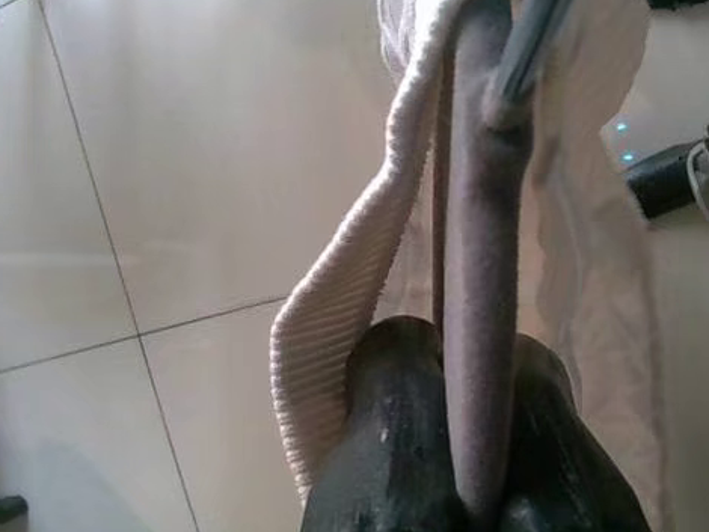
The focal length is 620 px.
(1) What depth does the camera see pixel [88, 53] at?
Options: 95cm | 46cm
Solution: 95cm
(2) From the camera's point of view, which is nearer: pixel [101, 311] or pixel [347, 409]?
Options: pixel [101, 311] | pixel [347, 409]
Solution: pixel [347, 409]
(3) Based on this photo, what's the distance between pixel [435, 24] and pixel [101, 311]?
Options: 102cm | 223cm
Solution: 102cm
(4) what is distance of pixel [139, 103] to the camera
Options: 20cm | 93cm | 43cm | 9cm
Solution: 93cm
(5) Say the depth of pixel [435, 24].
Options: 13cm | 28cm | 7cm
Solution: 7cm
